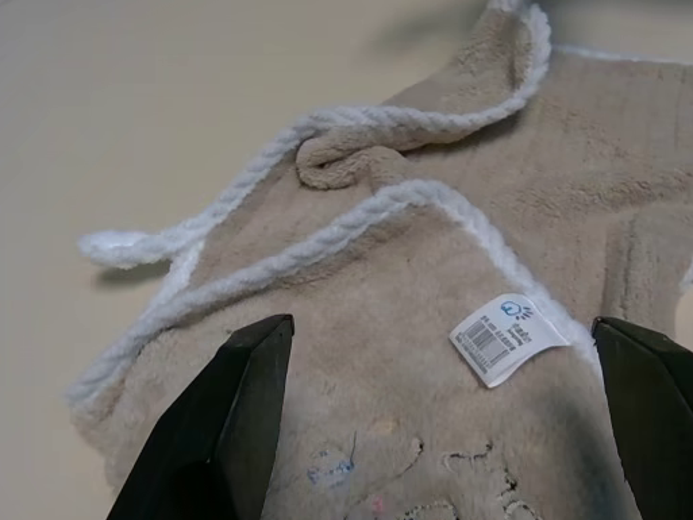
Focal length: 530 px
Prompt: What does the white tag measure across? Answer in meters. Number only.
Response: 0.028

